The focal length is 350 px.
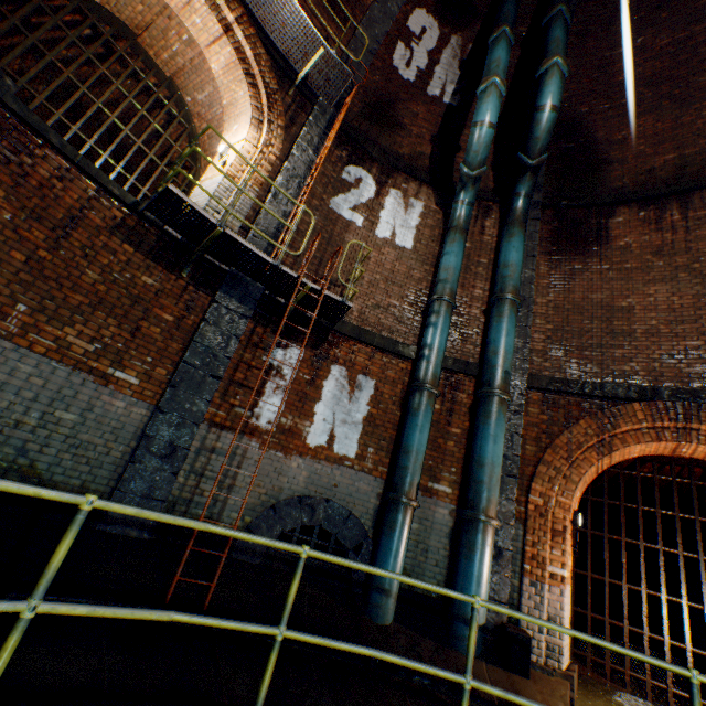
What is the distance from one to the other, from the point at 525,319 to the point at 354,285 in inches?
146

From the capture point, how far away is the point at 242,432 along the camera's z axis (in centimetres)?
591

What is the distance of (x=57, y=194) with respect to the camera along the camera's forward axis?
4676 mm

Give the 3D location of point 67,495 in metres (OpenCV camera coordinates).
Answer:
(-1.52, 0.76, 1.88)

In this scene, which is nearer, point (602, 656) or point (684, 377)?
point (684, 377)

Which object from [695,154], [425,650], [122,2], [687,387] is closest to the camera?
[425,650]

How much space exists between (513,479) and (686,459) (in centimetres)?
461

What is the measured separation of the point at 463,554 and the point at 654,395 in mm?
4319

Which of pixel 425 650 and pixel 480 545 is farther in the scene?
pixel 480 545

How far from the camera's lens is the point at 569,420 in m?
6.54

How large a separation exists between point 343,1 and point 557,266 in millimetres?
8361

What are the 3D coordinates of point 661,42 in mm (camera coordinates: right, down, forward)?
(7656, -7711, 8766)

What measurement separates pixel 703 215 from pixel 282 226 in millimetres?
8646

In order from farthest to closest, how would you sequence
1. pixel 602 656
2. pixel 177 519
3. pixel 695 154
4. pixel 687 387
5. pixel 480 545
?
pixel 602 656, pixel 695 154, pixel 687 387, pixel 480 545, pixel 177 519

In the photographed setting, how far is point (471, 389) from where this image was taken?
23.4 ft

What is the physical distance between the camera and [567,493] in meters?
6.04

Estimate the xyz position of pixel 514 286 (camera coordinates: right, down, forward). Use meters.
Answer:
(3.40, -1.40, 7.42)

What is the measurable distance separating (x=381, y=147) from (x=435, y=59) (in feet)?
11.0

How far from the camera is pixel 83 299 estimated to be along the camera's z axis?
15.9ft

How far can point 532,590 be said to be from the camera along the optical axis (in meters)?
5.46

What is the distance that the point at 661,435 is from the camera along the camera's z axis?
5941 mm

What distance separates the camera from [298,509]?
5.73 m

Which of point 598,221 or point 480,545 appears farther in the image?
point 598,221
